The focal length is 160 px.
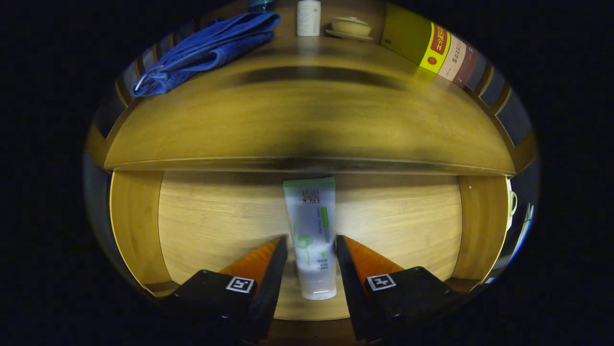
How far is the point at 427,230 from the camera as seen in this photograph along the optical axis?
14.7 centimetres

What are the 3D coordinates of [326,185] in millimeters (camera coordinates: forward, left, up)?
(137, -13, -6)

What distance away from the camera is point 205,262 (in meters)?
0.139

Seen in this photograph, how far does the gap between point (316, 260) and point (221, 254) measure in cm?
11.0

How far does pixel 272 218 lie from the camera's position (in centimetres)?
14.3

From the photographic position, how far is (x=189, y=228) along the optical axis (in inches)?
5.56

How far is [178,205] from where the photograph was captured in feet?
0.466

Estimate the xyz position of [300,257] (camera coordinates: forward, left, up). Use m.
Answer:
(0.136, 0.011, -0.088)

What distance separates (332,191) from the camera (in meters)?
0.138

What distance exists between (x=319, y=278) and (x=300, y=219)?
81 mm

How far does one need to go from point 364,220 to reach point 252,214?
0.113m

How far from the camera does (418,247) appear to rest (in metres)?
0.145

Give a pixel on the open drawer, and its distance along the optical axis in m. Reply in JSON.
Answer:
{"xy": [216, 225], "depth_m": 0.142}

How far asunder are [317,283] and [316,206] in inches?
3.92

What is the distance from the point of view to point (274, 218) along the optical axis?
0.143 meters

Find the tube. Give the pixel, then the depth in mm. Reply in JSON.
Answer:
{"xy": [312, 230], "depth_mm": 136}
